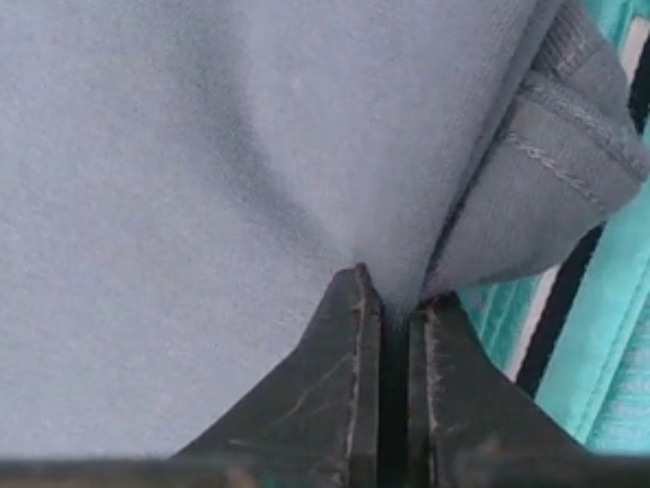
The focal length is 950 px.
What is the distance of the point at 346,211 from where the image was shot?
149 mm

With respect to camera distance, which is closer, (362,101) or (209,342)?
(362,101)

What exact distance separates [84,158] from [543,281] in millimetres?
88

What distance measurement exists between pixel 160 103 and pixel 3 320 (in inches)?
2.18

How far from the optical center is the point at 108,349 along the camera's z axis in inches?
7.25

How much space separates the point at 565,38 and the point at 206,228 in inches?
2.83

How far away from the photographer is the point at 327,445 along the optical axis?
84mm

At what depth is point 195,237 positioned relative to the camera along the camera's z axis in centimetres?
17.2

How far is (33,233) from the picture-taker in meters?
0.188

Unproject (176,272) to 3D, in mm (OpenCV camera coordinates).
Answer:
(-26, 5, 175)

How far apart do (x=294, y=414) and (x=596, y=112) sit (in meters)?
0.069

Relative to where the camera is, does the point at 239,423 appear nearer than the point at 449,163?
Yes

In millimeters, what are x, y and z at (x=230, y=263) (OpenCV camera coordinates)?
(-16, 3, 169)

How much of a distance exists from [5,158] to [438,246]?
9.8 cm

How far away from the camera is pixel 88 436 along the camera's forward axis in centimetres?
18.9

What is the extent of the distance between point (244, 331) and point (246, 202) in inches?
0.89

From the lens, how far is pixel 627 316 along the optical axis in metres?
0.161

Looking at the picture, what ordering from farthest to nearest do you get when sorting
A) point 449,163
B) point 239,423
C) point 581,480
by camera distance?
point 449,163 → point 239,423 → point 581,480

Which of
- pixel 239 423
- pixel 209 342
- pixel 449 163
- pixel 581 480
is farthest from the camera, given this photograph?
pixel 209 342

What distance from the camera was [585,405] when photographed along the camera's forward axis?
0.543 feet

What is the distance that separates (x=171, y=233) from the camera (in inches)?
6.88

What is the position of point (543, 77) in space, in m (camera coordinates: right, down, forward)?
(0.032, -0.024, 0.134)
